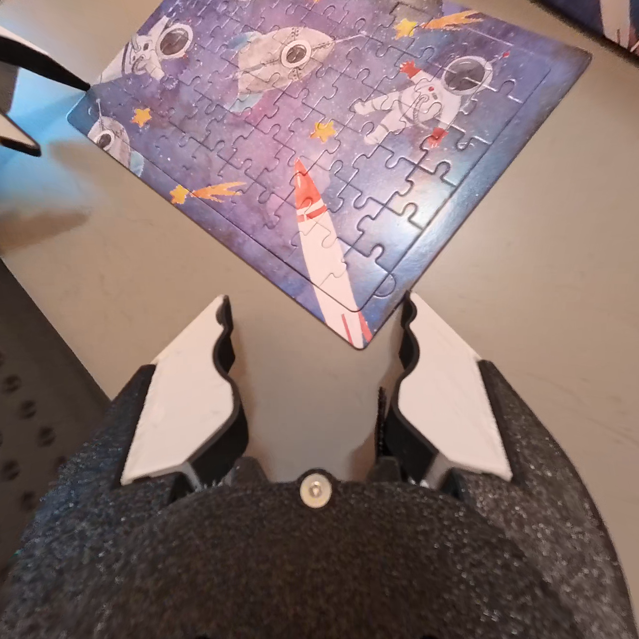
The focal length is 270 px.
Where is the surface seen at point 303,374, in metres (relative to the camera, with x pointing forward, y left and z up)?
(0.154, 0.009, -0.031)

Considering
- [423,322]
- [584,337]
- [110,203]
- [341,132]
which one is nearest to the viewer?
[423,322]

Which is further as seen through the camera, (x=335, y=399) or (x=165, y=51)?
(x=165, y=51)

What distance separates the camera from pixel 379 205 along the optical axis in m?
0.16

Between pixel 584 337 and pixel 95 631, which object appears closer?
pixel 95 631

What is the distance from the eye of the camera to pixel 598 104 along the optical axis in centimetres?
15.0

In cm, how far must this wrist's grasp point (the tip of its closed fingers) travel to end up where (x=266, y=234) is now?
5.5

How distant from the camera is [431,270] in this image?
151 mm

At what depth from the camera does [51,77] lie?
0.20m

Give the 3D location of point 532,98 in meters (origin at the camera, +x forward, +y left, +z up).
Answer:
(0.156, -0.124, 0.129)

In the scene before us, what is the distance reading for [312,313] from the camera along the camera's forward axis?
0.520 feet

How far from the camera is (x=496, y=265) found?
145 millimetres

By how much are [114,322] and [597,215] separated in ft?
0.96

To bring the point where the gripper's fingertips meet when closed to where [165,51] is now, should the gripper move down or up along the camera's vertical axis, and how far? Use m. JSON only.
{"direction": "up", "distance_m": 0.197}

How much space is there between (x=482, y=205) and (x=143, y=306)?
21.8 centimetres

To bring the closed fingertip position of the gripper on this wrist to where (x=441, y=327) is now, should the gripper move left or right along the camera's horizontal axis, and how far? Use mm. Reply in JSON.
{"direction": "right", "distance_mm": 48}

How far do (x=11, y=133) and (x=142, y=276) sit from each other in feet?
0.32

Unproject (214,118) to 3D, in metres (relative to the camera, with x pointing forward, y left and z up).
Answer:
(0.194, 0.076, 0.145)

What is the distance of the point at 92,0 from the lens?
0.777 ft

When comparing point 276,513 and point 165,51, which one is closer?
point 276,513

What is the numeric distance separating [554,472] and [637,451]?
0.381 feet

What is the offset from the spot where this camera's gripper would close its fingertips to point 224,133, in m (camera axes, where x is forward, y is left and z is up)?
(0.038, 0.067, 0.117)

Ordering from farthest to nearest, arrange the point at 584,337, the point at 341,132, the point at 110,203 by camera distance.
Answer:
1. the point at 110,203
2. the point at 341,132
3. the point at 584,337

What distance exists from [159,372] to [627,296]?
209mm

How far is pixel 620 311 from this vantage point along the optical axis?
0.432ft

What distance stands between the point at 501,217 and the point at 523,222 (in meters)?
0.01

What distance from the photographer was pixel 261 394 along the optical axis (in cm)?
15.6
